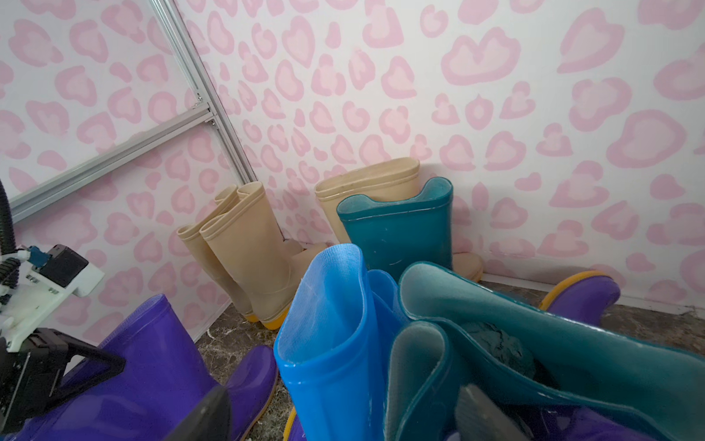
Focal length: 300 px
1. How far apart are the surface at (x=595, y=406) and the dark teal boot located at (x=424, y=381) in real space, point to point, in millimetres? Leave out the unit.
87
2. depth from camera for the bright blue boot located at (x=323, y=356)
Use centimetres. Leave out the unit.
15.9
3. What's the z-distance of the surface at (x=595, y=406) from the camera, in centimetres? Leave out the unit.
15.9
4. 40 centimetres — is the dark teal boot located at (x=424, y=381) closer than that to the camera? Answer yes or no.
yes
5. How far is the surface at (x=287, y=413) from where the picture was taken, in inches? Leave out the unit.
19.0
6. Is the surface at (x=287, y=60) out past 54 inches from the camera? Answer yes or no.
no
